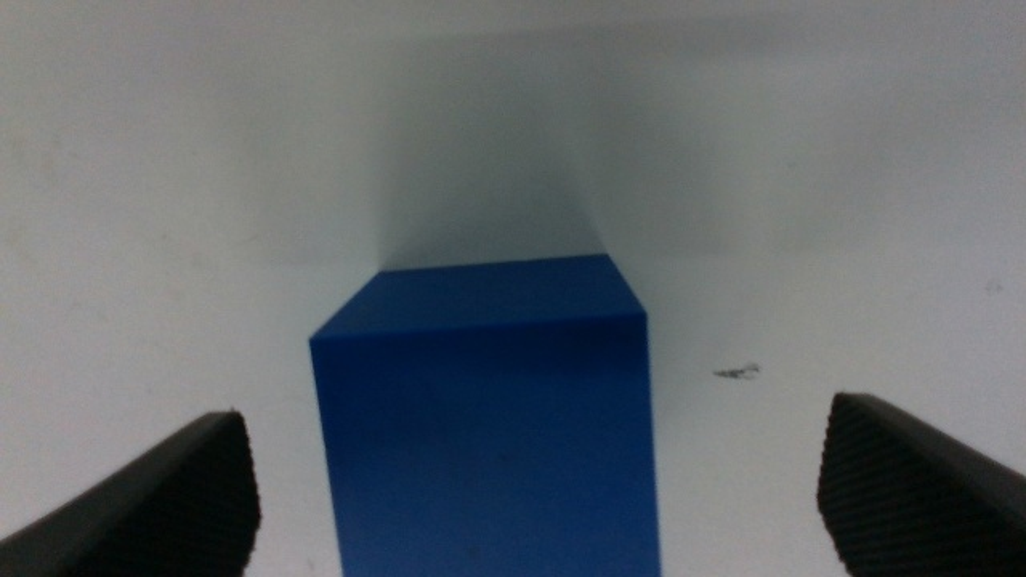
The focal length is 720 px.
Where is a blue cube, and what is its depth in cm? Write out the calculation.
Location: (483, 358)
Edge pixels: (324, 433), (649, 414)
Apparent size = √((649 − 324)² + (433 − 414)²) = 326 px
True size ≈ 5.1 cm
Depth = focal length × true size / apparent size = 720 × 5.1 / 326 = 11.3 cm
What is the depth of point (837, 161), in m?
0.154
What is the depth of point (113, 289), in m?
0.158
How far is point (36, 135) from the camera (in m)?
0.151
